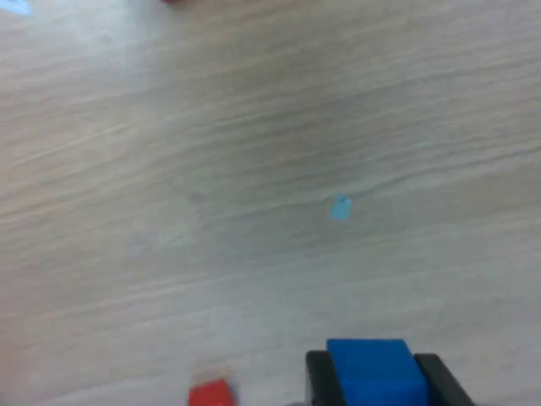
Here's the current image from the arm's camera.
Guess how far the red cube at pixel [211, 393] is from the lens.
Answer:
338 millimeters
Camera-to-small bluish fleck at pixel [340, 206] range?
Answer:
309 millimeters
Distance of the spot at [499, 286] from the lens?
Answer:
328 millimeters
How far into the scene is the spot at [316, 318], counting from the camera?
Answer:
334 millimeters
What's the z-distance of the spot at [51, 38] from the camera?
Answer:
274 millimeters
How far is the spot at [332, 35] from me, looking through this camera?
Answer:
275 millimeters
